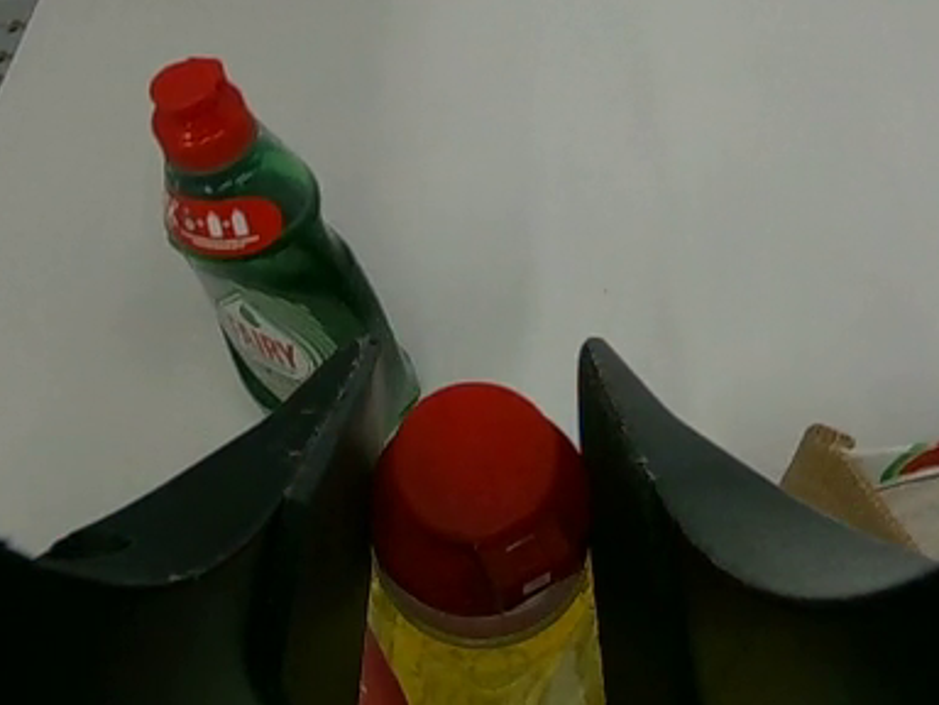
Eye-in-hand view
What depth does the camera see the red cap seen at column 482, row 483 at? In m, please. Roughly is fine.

Approx. 0.11 m.

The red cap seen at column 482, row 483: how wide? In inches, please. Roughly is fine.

Approx. 1 in.

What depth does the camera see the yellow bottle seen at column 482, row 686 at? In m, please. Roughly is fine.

Approx. 0.14 m.

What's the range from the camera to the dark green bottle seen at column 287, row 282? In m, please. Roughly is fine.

Approx. 0.33 m.

